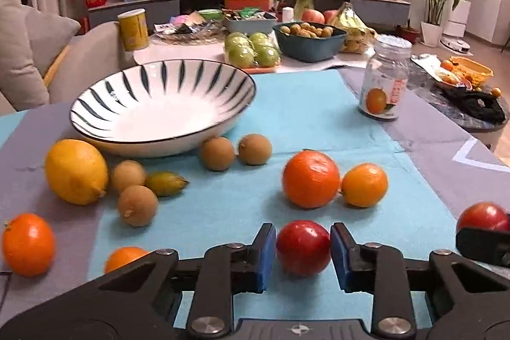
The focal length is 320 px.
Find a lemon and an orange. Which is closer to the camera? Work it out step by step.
Lemon: at (76, 171), depth ≈ 17.6 cm
Orange: at (310, 178), depth ≈ 20.4 cm
Comparison: 17.6 < 20.4
Closer: lemon
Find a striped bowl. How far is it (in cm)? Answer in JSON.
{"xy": [161, 107], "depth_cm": 31.3}
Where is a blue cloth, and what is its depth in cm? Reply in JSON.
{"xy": [300, 110], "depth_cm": 34.2}
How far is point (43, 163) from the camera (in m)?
0.224
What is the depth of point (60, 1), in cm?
158.6
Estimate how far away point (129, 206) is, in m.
0.177
